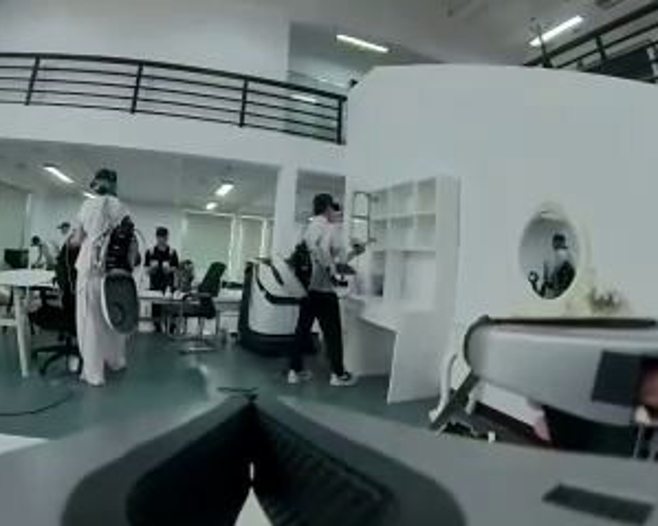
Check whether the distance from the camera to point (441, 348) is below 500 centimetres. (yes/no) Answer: yes
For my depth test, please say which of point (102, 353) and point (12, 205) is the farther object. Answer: point (12, 205)
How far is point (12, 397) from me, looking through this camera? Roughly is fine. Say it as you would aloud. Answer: one hundred fifty centimetres
